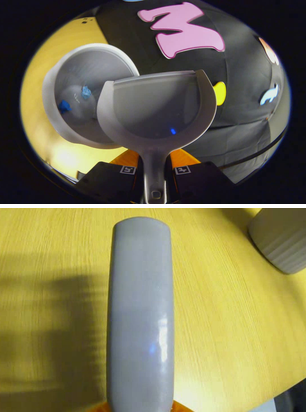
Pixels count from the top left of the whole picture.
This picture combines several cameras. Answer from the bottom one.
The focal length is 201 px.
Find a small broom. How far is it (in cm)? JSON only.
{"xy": [140, 325], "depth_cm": 9.3}
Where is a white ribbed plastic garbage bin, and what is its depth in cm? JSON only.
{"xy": [302, 233], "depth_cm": 23.9}
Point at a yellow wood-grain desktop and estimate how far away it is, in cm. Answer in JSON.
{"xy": [3, 268], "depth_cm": 19.1}
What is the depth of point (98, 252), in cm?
23.7
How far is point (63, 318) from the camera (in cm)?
19.1
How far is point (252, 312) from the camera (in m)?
0.27
